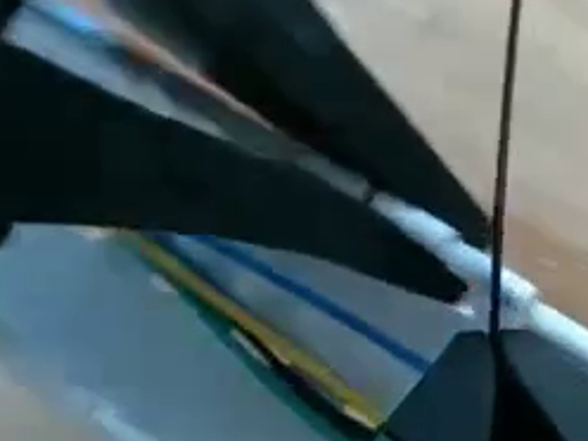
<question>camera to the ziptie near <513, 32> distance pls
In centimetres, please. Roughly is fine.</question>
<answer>19</answer>
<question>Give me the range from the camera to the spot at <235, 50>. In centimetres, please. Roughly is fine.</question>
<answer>10</answer>
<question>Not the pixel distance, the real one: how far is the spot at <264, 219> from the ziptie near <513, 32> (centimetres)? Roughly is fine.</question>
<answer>12</answer>
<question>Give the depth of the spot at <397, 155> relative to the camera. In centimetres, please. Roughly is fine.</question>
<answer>11</answer>
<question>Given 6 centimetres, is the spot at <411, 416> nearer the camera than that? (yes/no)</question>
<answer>no</answer>
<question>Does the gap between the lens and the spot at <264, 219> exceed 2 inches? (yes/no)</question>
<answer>yes</answer>
